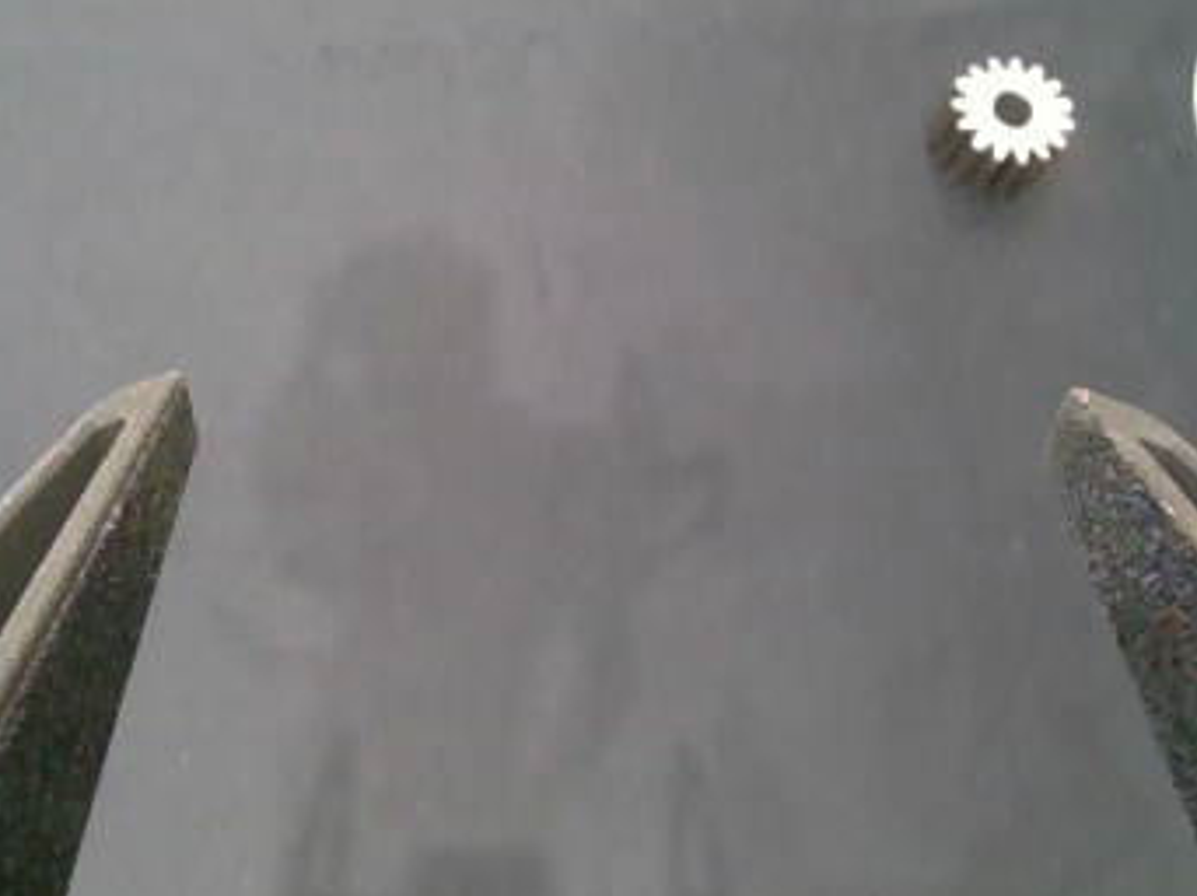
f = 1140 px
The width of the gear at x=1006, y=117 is 0.039 meters.
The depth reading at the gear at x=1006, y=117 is 0.401 meters.
